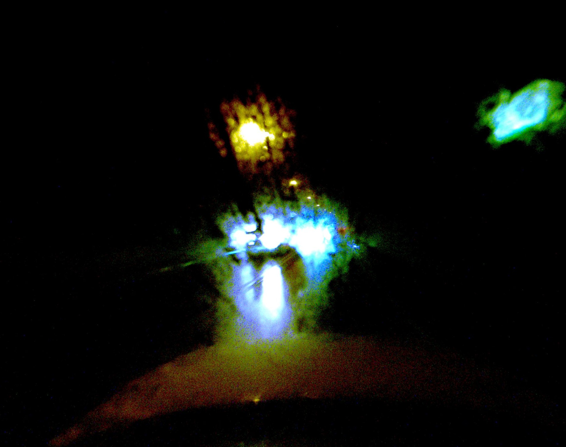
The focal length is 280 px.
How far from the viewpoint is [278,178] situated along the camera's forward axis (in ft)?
67.2

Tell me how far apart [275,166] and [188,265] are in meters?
6.61

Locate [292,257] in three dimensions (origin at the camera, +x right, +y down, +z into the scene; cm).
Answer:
(50, 175, 1493)

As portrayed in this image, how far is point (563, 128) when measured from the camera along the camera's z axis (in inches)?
126

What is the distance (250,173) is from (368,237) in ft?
37.4

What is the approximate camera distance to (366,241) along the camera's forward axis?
2343cm

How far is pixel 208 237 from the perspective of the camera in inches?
711

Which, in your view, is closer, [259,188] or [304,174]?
[304,174]

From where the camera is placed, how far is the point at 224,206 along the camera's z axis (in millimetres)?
20407

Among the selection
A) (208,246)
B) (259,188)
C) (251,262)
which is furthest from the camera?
(259,188)

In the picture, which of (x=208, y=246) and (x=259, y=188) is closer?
(x=208, y=246)

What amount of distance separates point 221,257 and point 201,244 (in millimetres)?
2032

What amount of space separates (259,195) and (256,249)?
1178cm

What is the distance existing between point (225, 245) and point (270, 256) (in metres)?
5.04

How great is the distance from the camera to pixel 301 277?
29.4 ft

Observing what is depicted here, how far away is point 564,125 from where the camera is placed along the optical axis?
3.19 m

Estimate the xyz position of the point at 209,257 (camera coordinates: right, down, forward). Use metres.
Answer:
(-3.56, 1.64, 14.53)

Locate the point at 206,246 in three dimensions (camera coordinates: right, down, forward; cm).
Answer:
(-452, 137, 1773)

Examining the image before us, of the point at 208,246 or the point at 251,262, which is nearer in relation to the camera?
the point at 251,262

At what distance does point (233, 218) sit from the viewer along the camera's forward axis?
22.1 m

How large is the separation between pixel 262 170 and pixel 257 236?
406cm

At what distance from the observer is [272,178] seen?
2001 cm

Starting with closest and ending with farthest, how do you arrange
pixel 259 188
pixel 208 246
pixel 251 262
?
pixel 251 262 → pixel 208 246 → pixel 259 188
